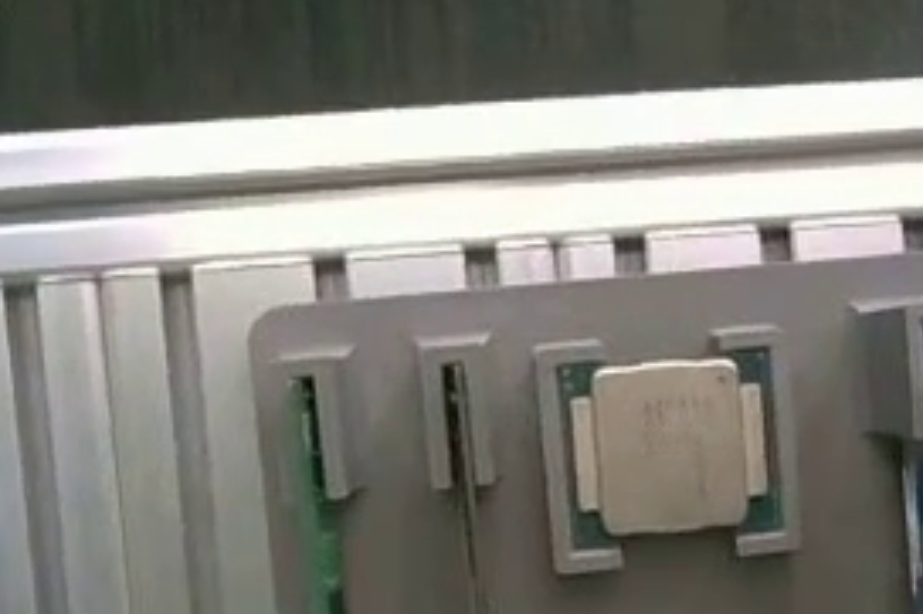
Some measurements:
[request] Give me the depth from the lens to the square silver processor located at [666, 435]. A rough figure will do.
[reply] The camera is 34 cm from the square silver processor located at [666, 435].
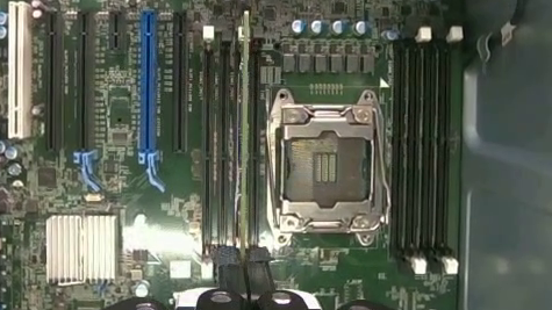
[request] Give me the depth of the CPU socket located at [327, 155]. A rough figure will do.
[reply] The camera is 30 cm from the CPU socket located at [327, 155].
